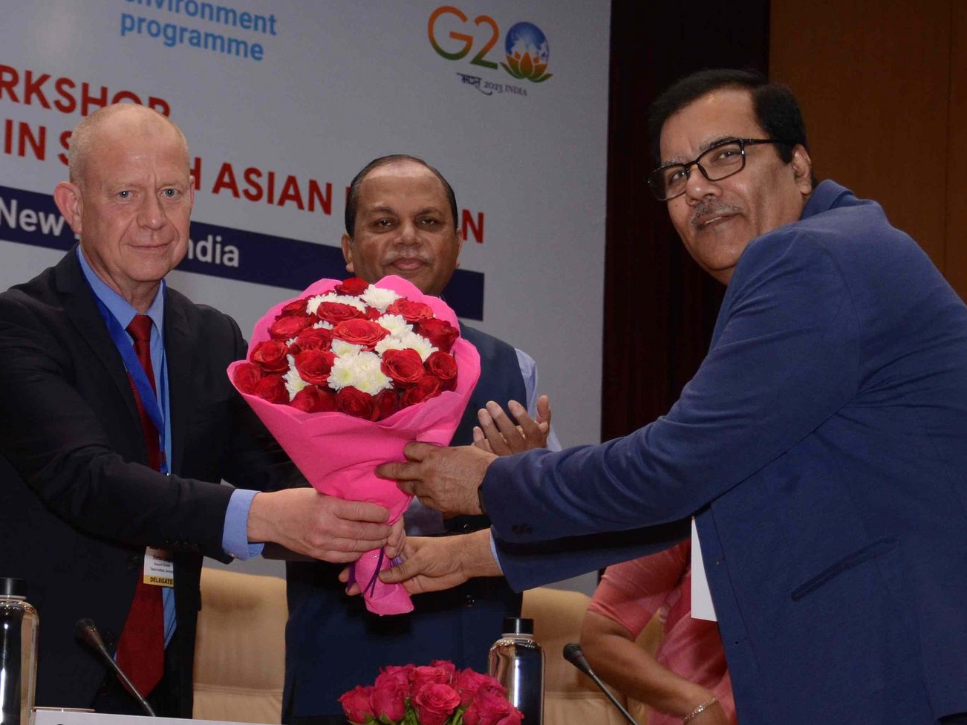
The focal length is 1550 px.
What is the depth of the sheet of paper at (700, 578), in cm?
167.8
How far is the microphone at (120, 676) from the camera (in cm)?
205.3
